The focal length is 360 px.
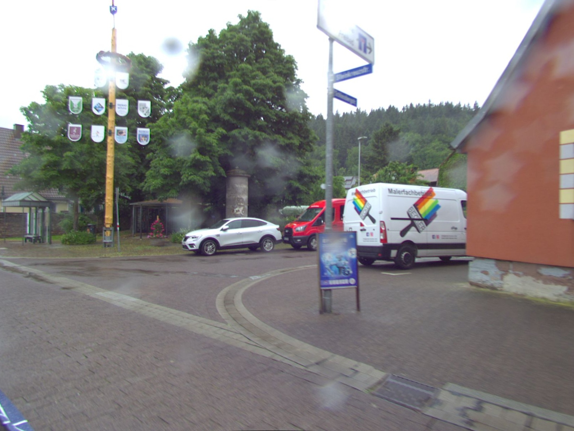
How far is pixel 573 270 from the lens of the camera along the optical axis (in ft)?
19.3

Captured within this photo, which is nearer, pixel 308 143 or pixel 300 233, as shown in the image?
pixel 300 233

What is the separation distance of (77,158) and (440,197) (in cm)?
1853

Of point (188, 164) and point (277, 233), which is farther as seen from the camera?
point (188, 164)

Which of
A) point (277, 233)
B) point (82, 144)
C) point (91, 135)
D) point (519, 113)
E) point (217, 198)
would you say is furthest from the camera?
point (217, 198)

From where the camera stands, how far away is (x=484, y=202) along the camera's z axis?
23.4 feet

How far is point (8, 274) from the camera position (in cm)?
976

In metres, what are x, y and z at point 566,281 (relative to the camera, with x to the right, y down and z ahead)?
(4.53, 1.04, 5.98)

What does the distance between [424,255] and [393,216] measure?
159 centimetres

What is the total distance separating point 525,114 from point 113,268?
11.1 metres

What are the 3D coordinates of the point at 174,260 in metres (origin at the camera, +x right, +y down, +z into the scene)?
(-4.21, 1.65, 13.23)

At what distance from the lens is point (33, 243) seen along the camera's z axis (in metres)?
21.7

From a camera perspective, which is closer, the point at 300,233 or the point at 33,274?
the point at 33,274

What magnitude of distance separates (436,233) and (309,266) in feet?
13.2

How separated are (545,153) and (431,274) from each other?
416 centimetres

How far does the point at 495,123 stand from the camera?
22.7 feet

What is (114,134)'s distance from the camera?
1850 cm

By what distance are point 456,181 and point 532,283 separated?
3235 cm

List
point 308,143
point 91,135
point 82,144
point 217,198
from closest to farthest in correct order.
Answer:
point 91,135
point 82,144
point 308,143
point 217,198

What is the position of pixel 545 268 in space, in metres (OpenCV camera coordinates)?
(4.39, 0.86, 6.25)

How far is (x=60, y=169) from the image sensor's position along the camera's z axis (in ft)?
61.4

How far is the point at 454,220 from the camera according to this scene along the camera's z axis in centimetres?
1132

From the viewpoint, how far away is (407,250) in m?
10.5
